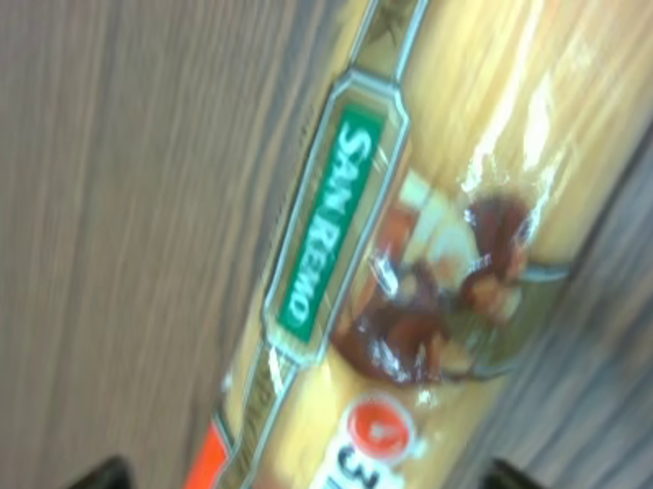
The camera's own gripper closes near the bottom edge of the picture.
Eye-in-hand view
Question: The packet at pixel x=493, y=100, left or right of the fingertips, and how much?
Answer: Right 4.0 cm

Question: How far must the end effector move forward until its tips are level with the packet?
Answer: 4.9 cm

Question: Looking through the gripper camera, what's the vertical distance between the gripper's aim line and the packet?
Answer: Up 6.1 cm

